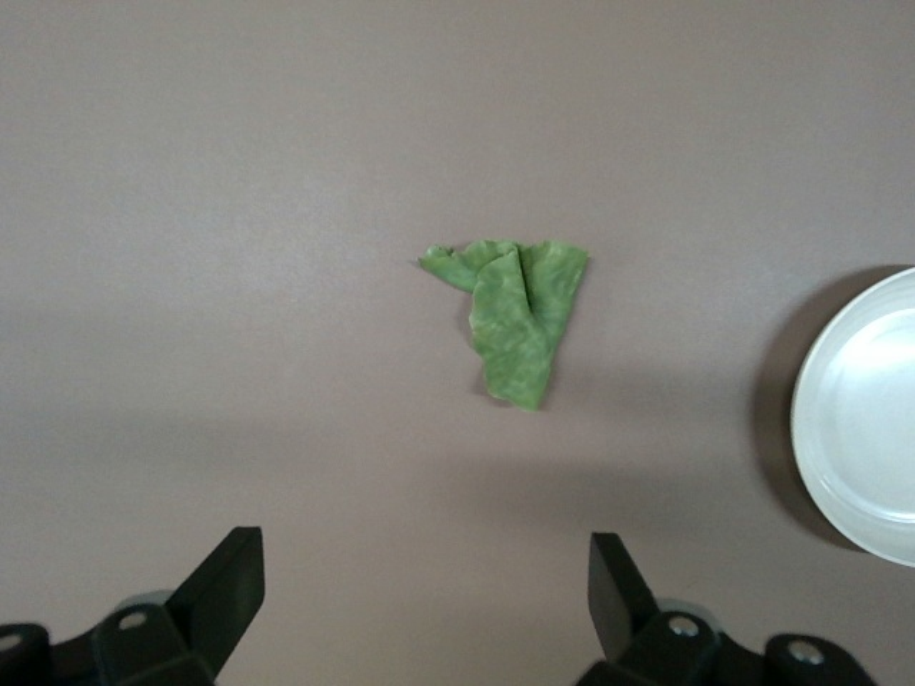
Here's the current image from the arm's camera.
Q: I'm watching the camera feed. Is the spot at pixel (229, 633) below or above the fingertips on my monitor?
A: below
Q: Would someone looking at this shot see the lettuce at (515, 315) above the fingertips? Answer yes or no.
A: yes
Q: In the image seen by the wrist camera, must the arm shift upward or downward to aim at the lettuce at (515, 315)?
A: up
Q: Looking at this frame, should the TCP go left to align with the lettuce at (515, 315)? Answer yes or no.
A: no
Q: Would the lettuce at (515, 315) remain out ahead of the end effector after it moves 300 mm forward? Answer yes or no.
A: no
